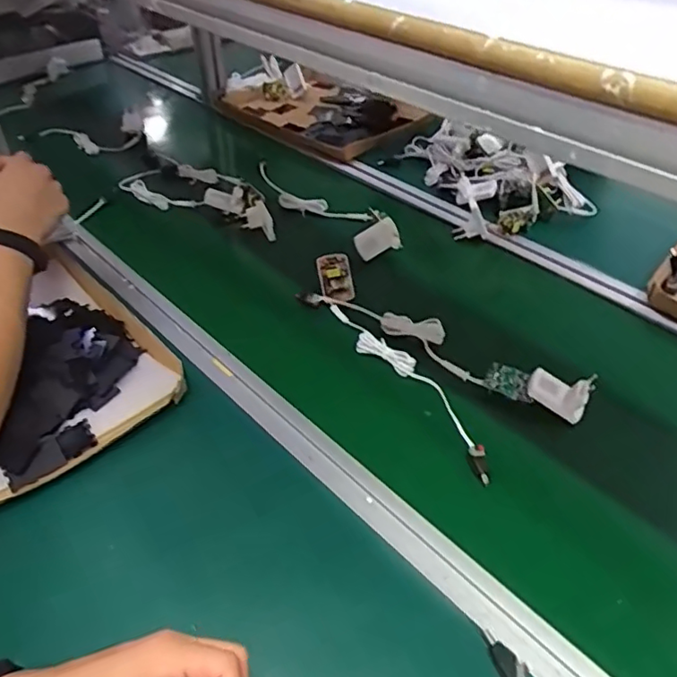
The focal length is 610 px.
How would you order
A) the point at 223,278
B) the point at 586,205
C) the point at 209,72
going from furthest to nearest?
the point at 209,72, the point at 223,278, the point at 586,205

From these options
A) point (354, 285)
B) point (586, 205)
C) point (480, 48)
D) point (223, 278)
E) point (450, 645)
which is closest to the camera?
point (480, 48)

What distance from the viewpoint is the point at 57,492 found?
1.850 feet

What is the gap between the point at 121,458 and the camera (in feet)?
1.950

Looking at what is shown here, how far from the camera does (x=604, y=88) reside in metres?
0.250

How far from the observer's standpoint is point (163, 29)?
1445 millimetres

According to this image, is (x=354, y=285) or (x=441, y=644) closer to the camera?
(x=441, y=644)

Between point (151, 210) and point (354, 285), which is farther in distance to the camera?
point (151, 210)

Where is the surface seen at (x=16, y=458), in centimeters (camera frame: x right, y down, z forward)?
(-30.9, 11.6, 58.6)

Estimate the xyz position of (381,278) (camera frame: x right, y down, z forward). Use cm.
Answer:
(5.8, -8.3, 83.6)

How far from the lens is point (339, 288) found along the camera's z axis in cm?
77.9

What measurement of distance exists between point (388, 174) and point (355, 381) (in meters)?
0.485

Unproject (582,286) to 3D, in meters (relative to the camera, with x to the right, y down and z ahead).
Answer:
(0.317, -0.068, 0.792)

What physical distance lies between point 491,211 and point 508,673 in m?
0.670

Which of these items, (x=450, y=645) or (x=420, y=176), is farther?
(x=420, y=176)

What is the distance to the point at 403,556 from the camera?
51.2cm

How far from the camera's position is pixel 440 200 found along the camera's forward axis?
3.154 ft

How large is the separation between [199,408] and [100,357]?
141 millimetres

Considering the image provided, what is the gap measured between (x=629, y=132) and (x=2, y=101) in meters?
1.258

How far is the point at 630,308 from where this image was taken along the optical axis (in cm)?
75.9

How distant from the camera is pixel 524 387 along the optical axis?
64.3 centimetres

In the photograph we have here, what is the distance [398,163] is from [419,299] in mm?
365

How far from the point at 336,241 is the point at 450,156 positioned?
248 millimetres
